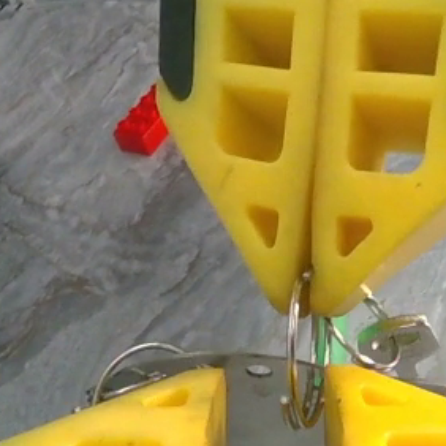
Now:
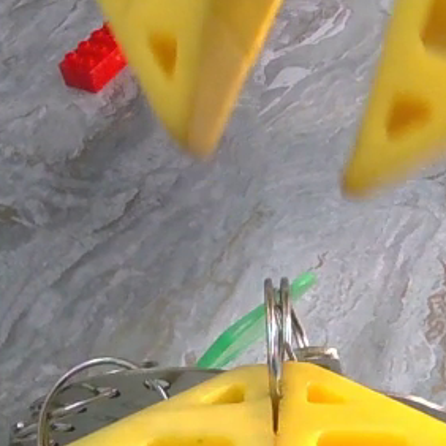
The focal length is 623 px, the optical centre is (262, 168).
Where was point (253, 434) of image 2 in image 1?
on the gripper
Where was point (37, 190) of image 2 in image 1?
[104, 258]
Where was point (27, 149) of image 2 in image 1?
[92, 218]
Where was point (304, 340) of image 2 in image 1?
hidden
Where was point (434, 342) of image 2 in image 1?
out of view
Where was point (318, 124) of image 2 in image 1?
hidden
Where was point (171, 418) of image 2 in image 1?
on the gripper
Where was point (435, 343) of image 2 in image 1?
out of view
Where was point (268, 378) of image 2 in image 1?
on the gripper
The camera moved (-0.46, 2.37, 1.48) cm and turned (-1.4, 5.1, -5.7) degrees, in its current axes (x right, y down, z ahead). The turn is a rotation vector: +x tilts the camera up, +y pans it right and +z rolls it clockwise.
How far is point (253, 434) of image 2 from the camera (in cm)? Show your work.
Match in image 1: it moves with the camera, so can't triangulate
Depth ≈ 7.0 cm
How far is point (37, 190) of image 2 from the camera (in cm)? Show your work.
Match in image 1: (104, 258)
Lens distortion: small
Without the rotation = (104, 258) rotated by (1.4, -5.1, 5.7) degrees = (36, 225)
Disparity in y = 225 - 190 = 35 px
Pixels from centre = 225 - 168 = 57 px
Depth = (focal length × move down - pixels from centre × move ahead) / disparity = (623 × 2.37 - 57 × 1.48) / 35 = (1476.51 - 84.36) / 35 = 1392.15 / 35 = 39.8 cm
